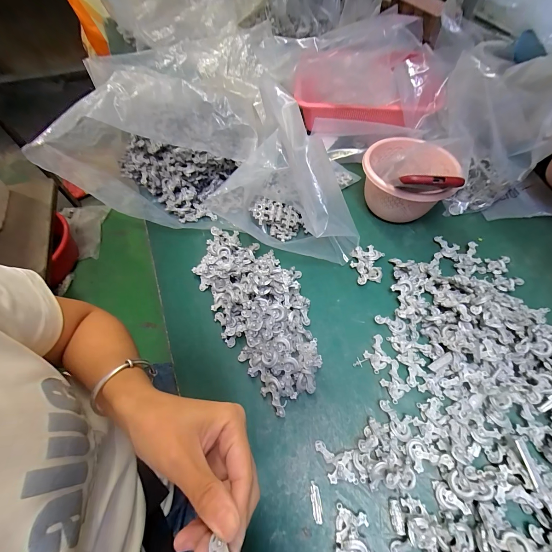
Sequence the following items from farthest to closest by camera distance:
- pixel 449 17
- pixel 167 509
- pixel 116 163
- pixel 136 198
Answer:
pixel 449 17
pixel 116 163
pixel 136 198
pixel 167 509

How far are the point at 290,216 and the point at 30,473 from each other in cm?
40.9

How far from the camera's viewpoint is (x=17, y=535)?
0.17 meters

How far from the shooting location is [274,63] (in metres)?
0.53

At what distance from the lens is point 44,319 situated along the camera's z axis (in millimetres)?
272

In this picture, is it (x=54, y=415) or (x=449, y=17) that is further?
(x=449, y=17)

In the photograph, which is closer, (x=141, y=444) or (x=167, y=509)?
(x=141, y=444)

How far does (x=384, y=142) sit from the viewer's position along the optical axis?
0.46m

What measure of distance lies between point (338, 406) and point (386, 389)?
6.3 centimetres

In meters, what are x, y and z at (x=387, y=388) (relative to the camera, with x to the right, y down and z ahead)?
(0.135, 0.137, 0.324)

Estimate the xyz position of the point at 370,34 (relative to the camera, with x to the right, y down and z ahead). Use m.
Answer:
(0.171, -0.437, 0.480)

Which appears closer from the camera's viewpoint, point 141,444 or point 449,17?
point 141,444

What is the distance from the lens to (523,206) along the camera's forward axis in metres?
0.49

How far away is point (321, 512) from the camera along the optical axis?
26.2cm

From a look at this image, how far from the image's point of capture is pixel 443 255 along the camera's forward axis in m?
0.43

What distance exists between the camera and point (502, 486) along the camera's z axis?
10.42 inches

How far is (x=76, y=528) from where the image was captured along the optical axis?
0.20m

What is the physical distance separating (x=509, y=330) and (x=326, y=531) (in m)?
0.32

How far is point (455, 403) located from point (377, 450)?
0.11 meters

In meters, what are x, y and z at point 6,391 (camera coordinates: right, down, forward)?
(-0.194, 0.083, 0.191)

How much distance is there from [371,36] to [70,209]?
172.0 centimetres

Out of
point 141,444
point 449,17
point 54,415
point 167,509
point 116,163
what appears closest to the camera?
point 141,444

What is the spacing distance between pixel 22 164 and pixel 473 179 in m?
2.85
